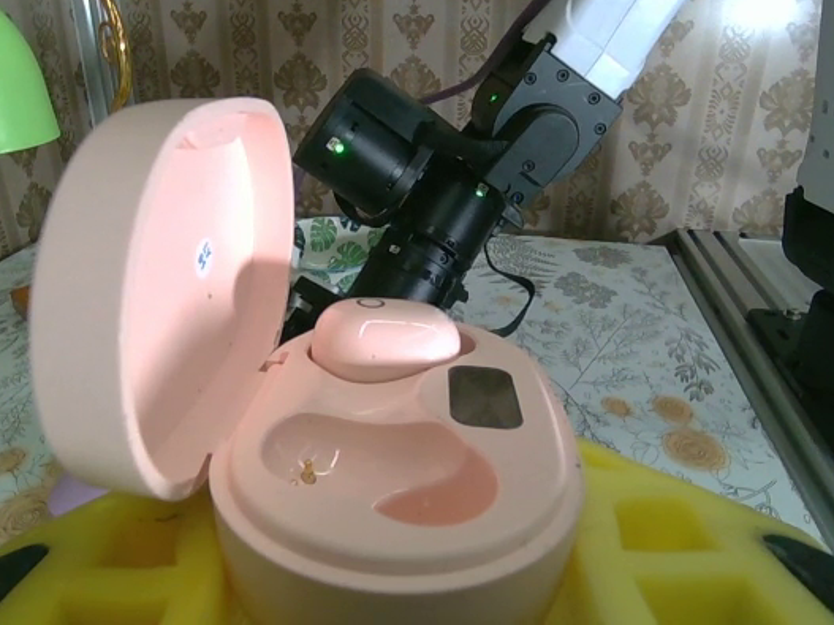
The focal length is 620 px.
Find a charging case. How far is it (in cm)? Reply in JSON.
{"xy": [415, 499], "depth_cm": 6.2}
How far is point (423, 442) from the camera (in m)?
0.07
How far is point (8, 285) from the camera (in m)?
0.60
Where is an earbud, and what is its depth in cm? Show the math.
Pixel: (366, 339)
Opposite edges: (312, 340), (459, 340)
Apparent size = 459 − 312 = 147 px
True size ≈ 2.0 cm
Distance = focal length × true size / apparent size = 620 × 2.0 / 147 = 8.4 cm
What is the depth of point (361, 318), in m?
0.09
